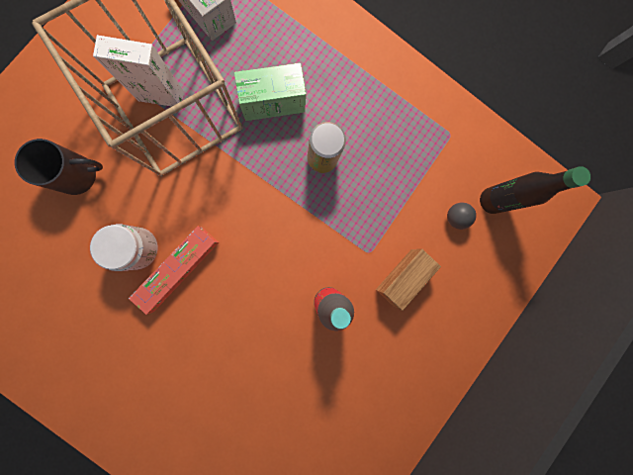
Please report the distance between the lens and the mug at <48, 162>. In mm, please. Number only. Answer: 665
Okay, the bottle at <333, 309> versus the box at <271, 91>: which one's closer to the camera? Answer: bottle
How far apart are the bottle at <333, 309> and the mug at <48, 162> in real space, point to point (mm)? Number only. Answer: 626
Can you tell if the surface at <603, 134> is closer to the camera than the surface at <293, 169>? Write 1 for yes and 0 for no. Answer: 0
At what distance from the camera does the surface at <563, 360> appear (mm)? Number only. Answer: 573
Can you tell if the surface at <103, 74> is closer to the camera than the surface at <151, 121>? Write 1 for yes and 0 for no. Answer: 0
